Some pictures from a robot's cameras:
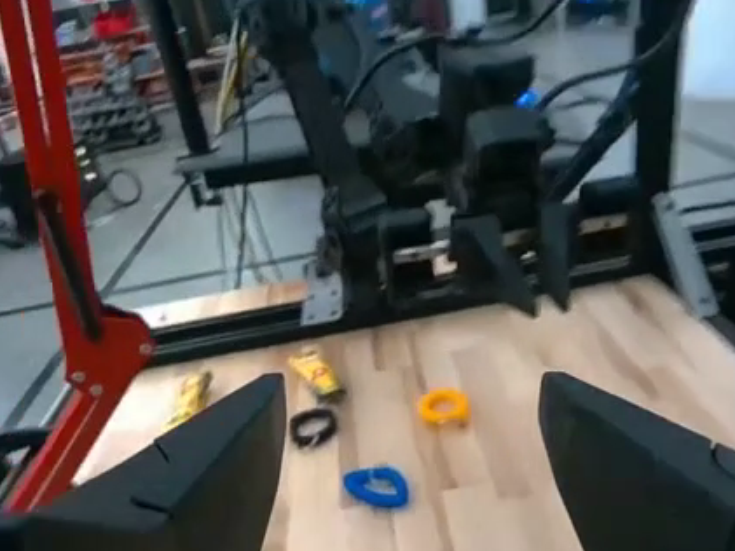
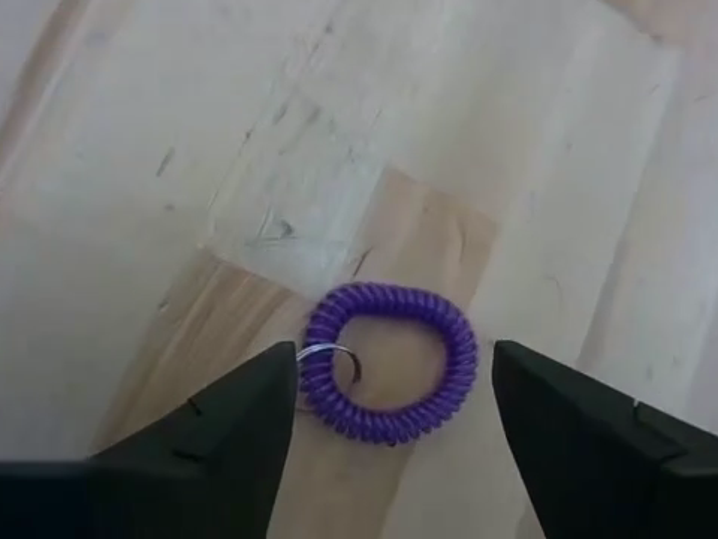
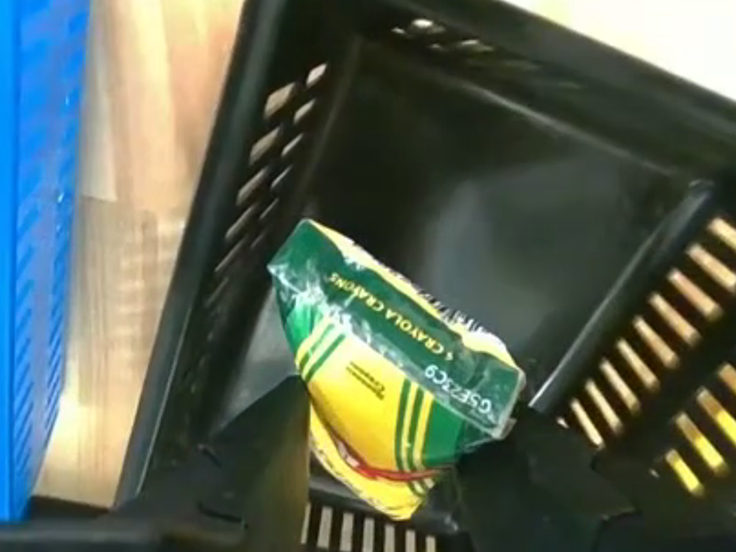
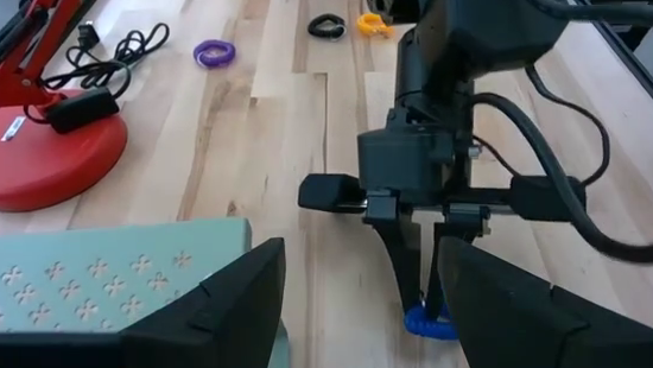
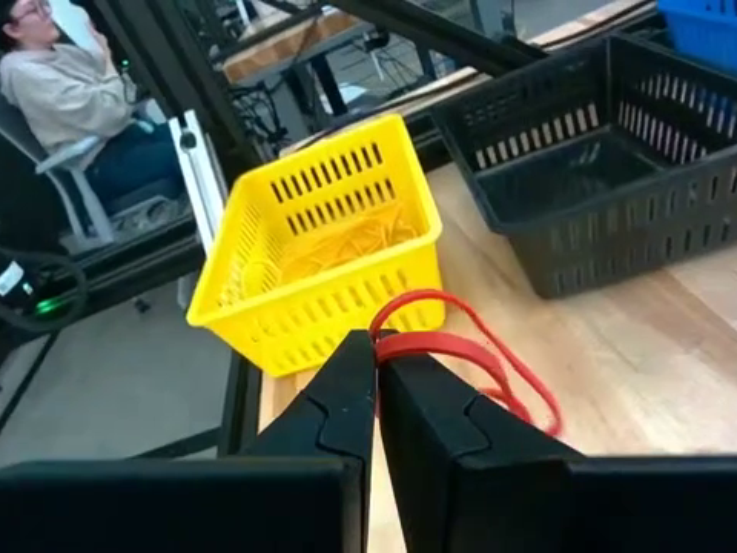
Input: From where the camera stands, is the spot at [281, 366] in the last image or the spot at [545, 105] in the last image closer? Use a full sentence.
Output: Between the spot at [281, 366] in the last image and the spot at [545, 105] in the last image, the one closer to the camera is the spot at [281, 366] in the last image.
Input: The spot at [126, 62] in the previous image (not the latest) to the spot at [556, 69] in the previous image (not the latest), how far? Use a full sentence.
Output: The actual distance between the spot at [126, 62] in the previous image (not the latest) and the spot at [556, 69] in the previous image (not the latest) is close to 1.7 ft.
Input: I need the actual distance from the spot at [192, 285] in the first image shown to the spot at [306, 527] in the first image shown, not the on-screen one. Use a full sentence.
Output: The 3D distance between the spot at [192, 285] in the first image shown and the spot at [306, 527] in the first image shown comes to 9.3 ft.
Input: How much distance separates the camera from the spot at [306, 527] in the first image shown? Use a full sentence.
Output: The camera is separated from the spot at [306, 527] in the first image shown by 1.5 ft.
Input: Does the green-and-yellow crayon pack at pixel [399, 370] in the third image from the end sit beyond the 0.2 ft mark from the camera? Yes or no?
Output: yes
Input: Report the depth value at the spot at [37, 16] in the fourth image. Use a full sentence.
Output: The spot at [37, 16] in the fourth image has a depth from the camera of 1.0 ft.
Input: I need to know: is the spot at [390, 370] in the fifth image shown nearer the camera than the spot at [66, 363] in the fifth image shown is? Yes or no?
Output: yes
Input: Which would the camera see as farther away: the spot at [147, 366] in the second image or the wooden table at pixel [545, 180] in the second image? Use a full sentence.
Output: Of the spot at [147, 366] in the second image and the wooden table at pixel [545, 180] in the second image, the more distant from the viewpoint is the wooden table at pixel [545, 180] in the second image.
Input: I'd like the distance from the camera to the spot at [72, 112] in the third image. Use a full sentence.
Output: The spot at [72, 112] in the third image appears at a camera distance of 0.4 ft.
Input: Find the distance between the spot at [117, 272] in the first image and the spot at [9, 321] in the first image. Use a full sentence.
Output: A straight line from the spot at [117, 272] in the first image to the spot at [9, 321] in the first image would be 2.1 ft long.
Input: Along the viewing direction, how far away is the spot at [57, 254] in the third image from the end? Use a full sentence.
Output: Measured from the camera, the spot at [57, 254] in the third image from the end is 0.4 ft away.
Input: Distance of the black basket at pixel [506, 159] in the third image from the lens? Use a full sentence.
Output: The estimated depth of the black basket at pixel [506, 159] in the third image from the camera is 0.4 ft.
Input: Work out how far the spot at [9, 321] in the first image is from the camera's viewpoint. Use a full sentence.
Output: The spot at [9, 321] in the first image appears at a camera distance of 10.3 ft.
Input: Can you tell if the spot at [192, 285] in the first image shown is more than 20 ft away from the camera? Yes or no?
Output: no
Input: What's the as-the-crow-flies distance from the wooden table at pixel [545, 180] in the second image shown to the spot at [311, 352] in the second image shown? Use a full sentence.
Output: The Euclidean distance from the wooden table at pixel [545, 180] in the second image shown to the spot at [311, 352] in the second image shown measures 0.3 ft.
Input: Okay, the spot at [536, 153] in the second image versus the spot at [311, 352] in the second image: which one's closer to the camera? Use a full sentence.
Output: Between the spot at [536, 153] in the second image and the spot at [311, 352] in the second image, the one that comes first in depth is the spot at [311, 352] in the second image.
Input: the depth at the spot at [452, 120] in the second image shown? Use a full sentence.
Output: In camera coordinates, the spot at [452, 120] in the second image shown has a depth of 0.5 ft.
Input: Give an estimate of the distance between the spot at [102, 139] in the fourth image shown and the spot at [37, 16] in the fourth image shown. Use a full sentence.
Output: The distance of the spot at [102, 139] in the fourth image shown from the spot at [37, 16] in the fourth image shown is about 0.4 ft.
